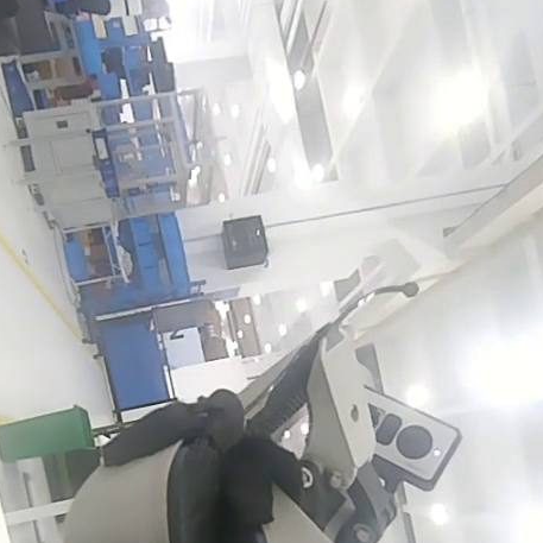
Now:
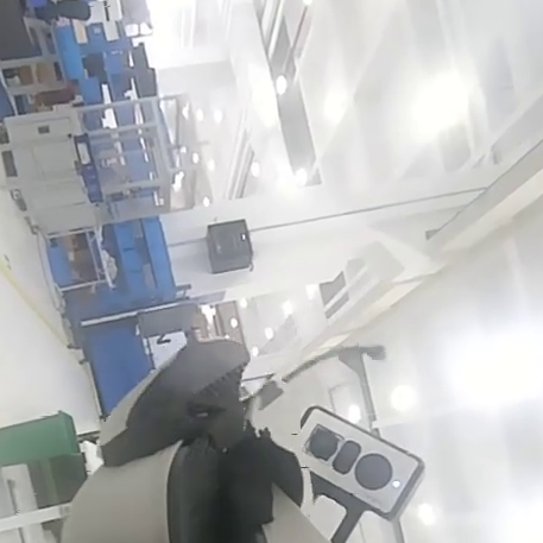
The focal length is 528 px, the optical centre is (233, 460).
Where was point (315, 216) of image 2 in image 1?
[331, 213]
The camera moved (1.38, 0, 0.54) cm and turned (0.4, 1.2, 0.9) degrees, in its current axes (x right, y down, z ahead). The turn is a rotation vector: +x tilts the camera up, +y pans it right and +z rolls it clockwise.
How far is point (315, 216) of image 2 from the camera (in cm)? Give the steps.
In image 1: (331, 213)
Lens distortion: small
With the camera's turn undone = (331, 213) rotated by (-0.4, -1.2, -0.9) degrees = (315, 217)
Disparity in y = 217 - 216 = 1 px, too small to triangulate
Depth by eye ≈ 519.0 cm
